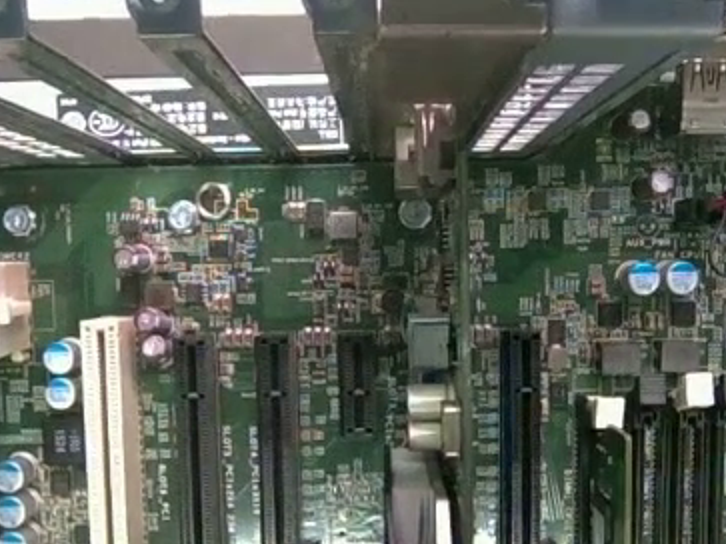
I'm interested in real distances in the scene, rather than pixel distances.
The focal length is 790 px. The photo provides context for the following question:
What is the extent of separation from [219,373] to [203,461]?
23 millimetres

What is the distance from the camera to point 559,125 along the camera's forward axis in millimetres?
156

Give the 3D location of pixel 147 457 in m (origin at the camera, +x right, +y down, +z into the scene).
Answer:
(-0.055, 0.048, 0.201)

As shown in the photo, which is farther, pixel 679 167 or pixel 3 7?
pixel 679 167

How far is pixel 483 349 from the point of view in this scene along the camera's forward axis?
0.198m

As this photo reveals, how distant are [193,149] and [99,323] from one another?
0.047m

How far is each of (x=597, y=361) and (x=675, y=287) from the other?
27mm

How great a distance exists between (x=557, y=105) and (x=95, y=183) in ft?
0.399

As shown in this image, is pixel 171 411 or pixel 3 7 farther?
pixel 171 411

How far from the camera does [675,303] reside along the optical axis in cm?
19.8

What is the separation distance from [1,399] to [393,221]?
0.110m

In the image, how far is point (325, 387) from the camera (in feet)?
0.660

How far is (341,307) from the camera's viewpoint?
201 millimetres

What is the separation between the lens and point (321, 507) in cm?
20.1

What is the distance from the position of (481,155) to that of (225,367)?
0.274 ft

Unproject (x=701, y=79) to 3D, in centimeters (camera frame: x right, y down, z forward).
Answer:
(7.8, -4.4, 18.1)

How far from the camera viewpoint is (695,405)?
180 millimetres

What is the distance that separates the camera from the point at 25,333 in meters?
0.198

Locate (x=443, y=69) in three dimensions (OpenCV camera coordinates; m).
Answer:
(0.011, -0.027, 0.108)

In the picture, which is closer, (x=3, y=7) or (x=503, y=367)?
(x=3, y=7)

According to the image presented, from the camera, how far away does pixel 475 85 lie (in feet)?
0.386
